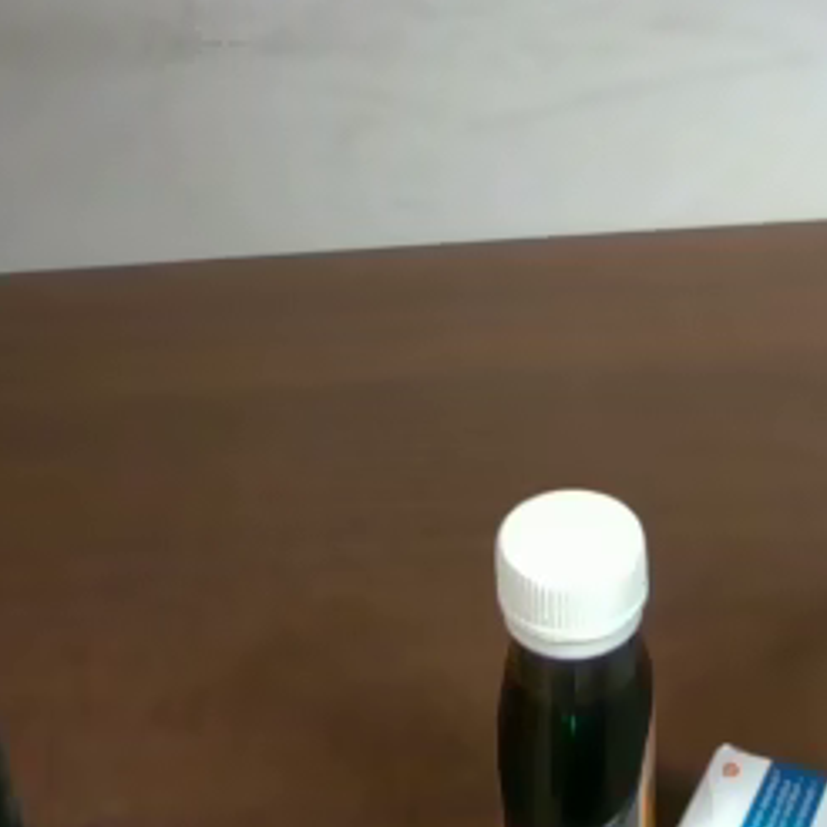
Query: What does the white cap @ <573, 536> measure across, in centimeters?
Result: 2.8 centimeters
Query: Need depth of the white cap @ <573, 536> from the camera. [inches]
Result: 8.5 inches
